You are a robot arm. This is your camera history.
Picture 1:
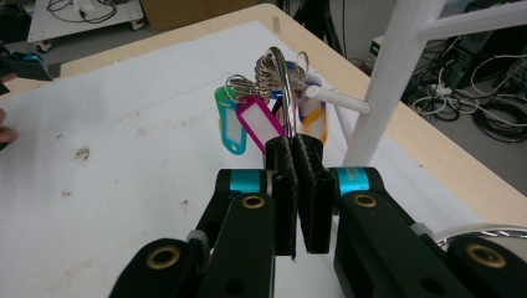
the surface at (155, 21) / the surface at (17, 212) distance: 175 centimeters
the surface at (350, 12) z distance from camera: 196 centimeters
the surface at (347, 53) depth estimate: 164 centimeters
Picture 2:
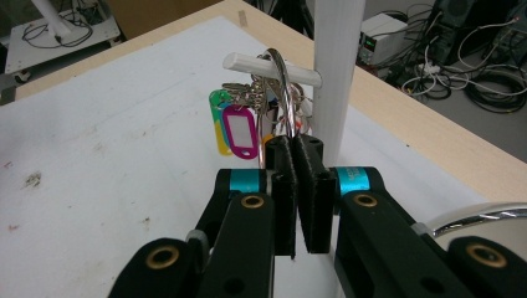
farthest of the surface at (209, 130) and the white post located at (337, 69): the surface at (209, 130)
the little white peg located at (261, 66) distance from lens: 9 centimeters
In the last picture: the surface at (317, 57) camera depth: 12 centimeters
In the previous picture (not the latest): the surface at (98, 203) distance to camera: 29 centimeters
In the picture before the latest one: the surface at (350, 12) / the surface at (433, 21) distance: 214 centimeters
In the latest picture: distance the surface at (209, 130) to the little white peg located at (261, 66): 22 centimeters
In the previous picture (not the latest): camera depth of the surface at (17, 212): 28 centimeters
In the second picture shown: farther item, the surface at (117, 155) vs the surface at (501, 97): the surface at (501, 97)
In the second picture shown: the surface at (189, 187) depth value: 26 centimeters
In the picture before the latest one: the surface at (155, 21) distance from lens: 173 centimeters
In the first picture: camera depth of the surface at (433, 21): 12 centimeters
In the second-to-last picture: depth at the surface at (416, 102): 128 centimeters
